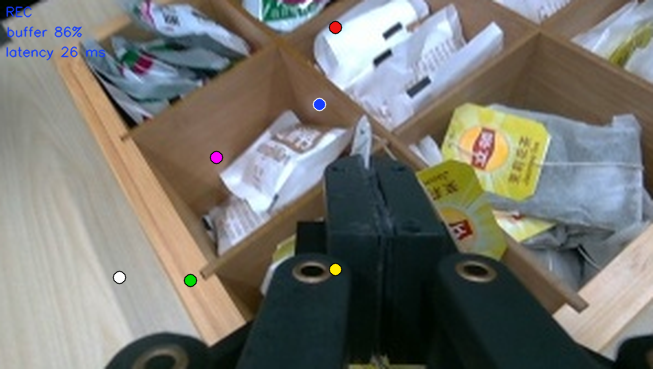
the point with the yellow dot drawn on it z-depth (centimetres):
7.3
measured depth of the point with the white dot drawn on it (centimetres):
23.2
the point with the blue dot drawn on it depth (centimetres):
18.6
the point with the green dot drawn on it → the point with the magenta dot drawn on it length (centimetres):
8.0
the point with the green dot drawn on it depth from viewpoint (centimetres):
14.0
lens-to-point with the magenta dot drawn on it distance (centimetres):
20.8
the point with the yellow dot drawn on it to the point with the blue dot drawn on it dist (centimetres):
12.1
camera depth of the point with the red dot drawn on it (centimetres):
19.7
